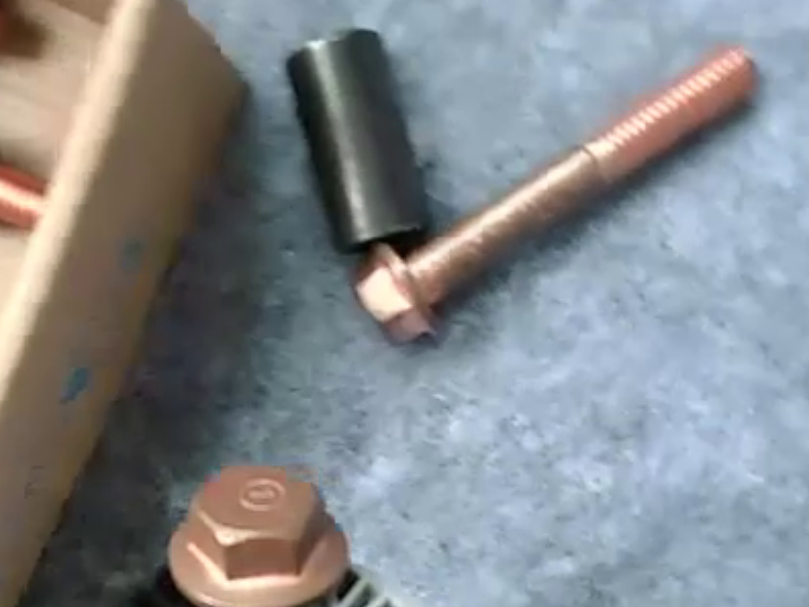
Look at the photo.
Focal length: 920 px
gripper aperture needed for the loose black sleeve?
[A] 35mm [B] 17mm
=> [B] 17mm
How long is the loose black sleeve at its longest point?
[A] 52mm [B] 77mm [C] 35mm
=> [C] 35mm
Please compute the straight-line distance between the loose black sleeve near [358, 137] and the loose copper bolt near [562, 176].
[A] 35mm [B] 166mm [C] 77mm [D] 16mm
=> [A] 35mm
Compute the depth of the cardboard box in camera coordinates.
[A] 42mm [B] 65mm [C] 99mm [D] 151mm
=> [D] 151mm
